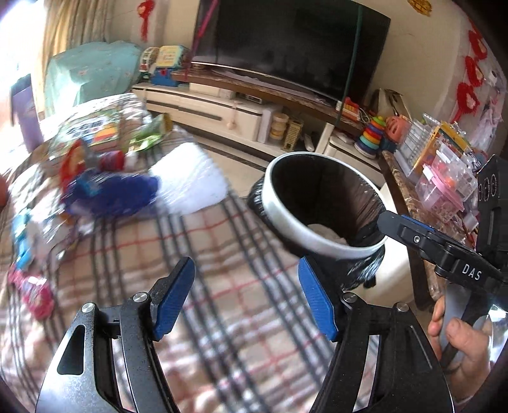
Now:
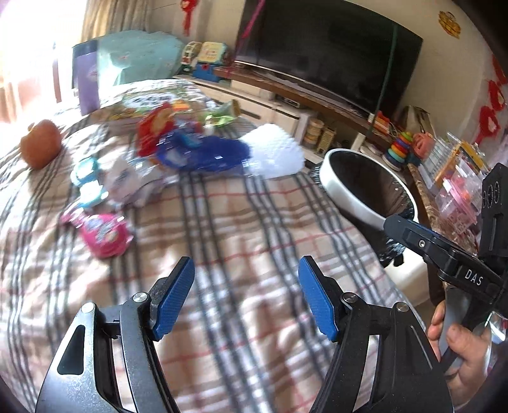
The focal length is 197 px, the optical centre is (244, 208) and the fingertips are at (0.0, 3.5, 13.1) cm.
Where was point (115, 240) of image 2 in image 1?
[41, 305]
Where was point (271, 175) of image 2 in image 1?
[191, 209]
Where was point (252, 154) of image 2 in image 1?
[160, 190]
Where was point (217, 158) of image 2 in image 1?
[119, 203]
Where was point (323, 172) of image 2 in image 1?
[265, 188]
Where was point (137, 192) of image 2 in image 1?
[49, 255]
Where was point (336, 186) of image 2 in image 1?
[277, 209]
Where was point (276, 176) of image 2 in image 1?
[197, 208]
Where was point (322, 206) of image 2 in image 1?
[255, 242]
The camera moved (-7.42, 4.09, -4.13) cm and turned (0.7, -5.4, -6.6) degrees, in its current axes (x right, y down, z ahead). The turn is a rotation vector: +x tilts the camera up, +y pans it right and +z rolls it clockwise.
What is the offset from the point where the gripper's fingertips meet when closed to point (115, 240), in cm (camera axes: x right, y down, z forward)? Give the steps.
In image 1: (41, 305)
Lens distortion: too large to triangulate
Estimated depth ≈ 14.4 cm
Right of the camera ≈ -11.4 cm
Down from the camera ≈ 2.8 cm
From the fingertips = (right, down, depth) - fingertips = (-11.4, 2.8, 14.4) - (0.0, 3.5, 13.1) = (-11.4, -0.7, 1.3) cm
Between the fingers? no
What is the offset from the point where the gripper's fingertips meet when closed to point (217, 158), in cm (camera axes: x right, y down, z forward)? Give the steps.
In image 1: (119, 203)
Lens distortion: too large to triangulate
Estimated depth ≈ 21.5 cm
Right of the camera ≈ -3.1 cm
Down from the camera ≈ -5.7 cm
From the fingertips = (right, down, depth) - fingertips = (-3.1, -5.7, 21.5) - (0.0, 3.5, 13.1) = (-3.1, -9.2, 8.4) cm
Between the fingers? no
